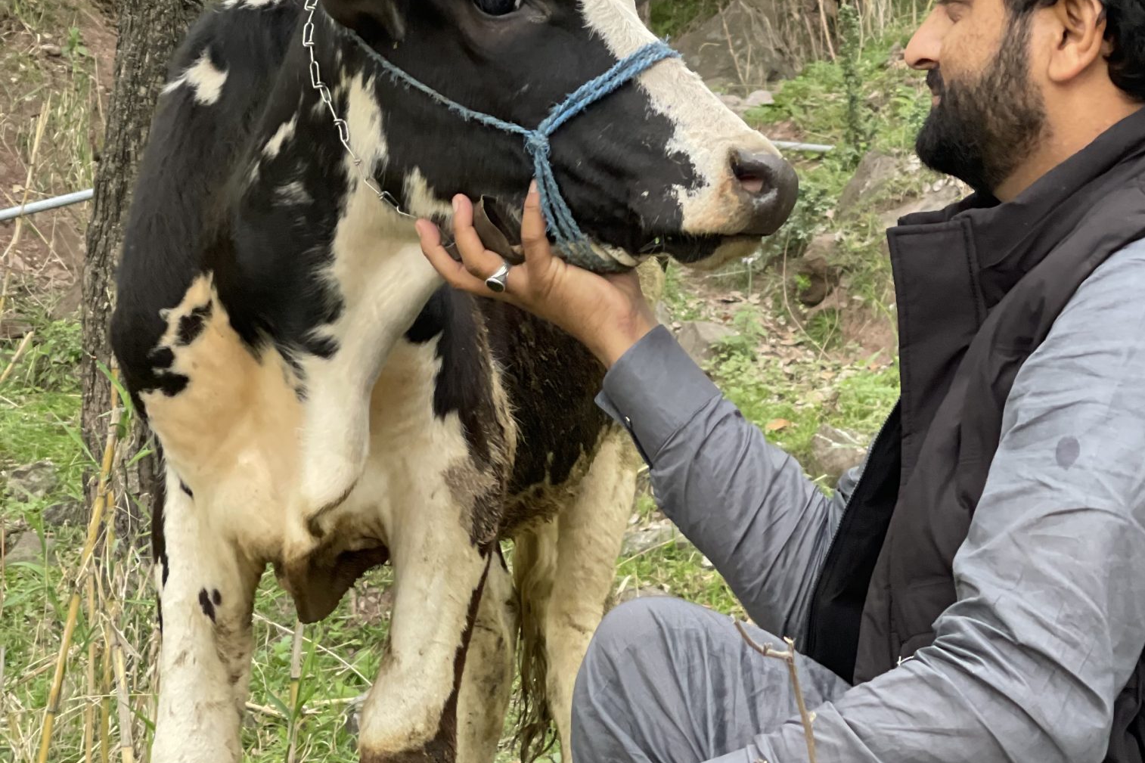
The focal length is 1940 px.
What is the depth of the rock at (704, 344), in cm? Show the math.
Endpoints: (673, 327), (708, 363)
True size ≈ 19.3 cm
Size in the image = √((708 - 673)² + (363 - 327)²) = 50 px
Depth = focal length · true size / size in the image = 1940 · 19.3 / 50 = 748.8 cm
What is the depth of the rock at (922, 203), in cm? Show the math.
Endpoints: (879, 225), (965, 185)
True size ≈ 37.8 cm
Size in the image = √((965 - 879)² + (225 - 185)²) = 95 px
Depth = focal length · true size / size in the image = 1940 · 37.8 / 95 = 771.9 cm
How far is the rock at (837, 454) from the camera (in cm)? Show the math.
Endpoints: (812, 436), (862, 462)
True size ≈ 17.7 cm
Size in the image = √((862 - 812)² + (462 - 436)²) = 56 px
Depth = focal length · true size / size in the image = 1940 · 17.7 / 56 = 613.2 cm
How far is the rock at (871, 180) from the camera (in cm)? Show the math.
Endpoints: (883, 151), (841, 218)
True size ≈ 32.8 cm
Size in the image = √((883 - 841)² + (218 - 151)²) = 79 px
Depth = focal length · true size / size in the image = 1940 · 32.8 / 79 = 805.5 cm
